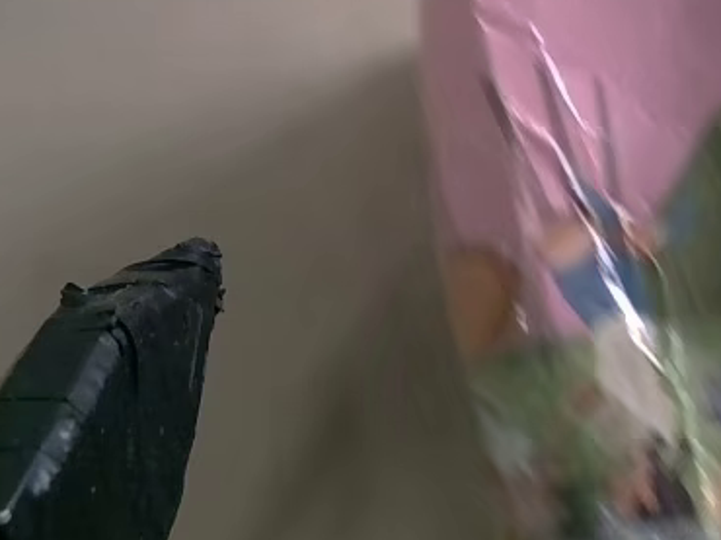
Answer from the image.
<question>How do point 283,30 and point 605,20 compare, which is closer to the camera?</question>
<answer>point 605,20</answer>
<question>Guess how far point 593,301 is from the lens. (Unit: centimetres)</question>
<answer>10.9 cm</answer>
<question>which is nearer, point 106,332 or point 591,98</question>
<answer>point 106,332</answer>
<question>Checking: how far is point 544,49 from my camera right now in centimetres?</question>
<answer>12.9 cm</answer>
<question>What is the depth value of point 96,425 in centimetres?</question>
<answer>6.7 cm</answer>
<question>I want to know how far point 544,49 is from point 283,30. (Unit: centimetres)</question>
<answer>7.9 cm</answer>
